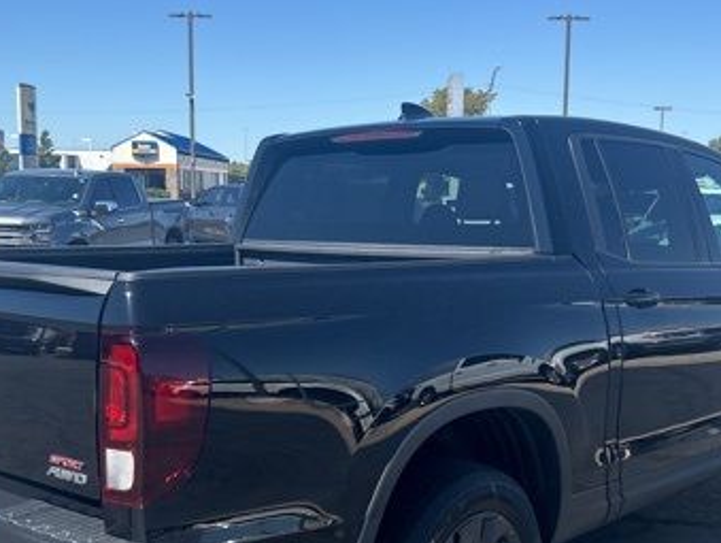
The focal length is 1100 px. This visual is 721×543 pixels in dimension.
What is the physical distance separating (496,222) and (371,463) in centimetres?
142

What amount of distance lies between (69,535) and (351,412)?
2.61 ft

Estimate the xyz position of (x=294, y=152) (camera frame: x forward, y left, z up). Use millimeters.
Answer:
(4967, 294, 530)

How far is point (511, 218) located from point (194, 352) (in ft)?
5.87

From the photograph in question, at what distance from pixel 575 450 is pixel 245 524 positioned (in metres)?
1.43

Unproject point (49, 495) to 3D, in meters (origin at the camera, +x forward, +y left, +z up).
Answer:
(2.92, 0.83, -0.60)

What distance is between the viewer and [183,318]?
267cm

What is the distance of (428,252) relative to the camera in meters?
4.27

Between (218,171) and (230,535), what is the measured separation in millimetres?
72154

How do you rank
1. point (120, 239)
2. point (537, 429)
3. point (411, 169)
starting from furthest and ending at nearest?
point (120, 239) → point (411, 169) → point (537, 429)

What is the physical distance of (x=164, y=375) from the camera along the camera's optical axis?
2.63 metres

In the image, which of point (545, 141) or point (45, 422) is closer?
point (45, 422)

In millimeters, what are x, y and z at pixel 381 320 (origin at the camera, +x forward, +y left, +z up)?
(3098, -60, -138)

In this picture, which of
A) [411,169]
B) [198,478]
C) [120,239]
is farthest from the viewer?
[120,239]

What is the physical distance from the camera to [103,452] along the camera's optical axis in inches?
106

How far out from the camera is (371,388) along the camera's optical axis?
119 inches

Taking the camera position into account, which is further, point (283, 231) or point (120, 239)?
point (120, 239)

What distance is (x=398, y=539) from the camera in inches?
126

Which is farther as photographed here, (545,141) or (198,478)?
(545,141)

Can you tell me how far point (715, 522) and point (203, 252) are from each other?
294 cm

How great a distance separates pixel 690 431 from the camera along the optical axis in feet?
14.5

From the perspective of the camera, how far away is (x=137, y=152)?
2845 inches

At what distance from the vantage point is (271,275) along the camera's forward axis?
288cm
